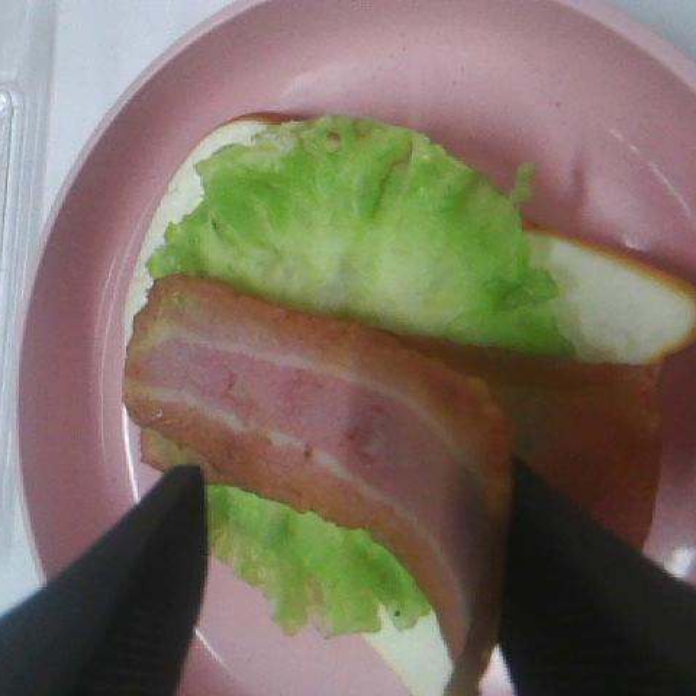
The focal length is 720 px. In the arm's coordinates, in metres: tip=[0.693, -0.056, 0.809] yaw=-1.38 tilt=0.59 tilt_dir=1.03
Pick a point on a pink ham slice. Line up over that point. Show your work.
Pink ham slice: at (312, 412)
Where the gripper would land: (435, 453)
Gap right in the image ≈ -0.017 m
Gap up in the image ≈ 0.012 m
Image right, in the arm's axes = (cos(yaw), sin(yaw)) = (cos(-1.38), sin(-1.38)) = (0.190, -0.982)
Image up, in the arm's axes = (-sin(yaw), cos(yaw)) = (0.982, 0.190)
Move = gap right · image right + gap up · image up = -0.017 · (0.190, -0.982) + 0.012 · (0.982, 0.190) = (0.009, 0.019) m
Target = tip + move = (0.693, -0.056) + (0.009, 0.019) = (0.702, -0.037) m
Length of the move = √(0.009² + 0.019²) = 0.021 m
Lined up before the move (within 0.02 m)? 0.021 ≥ 0.02, so no
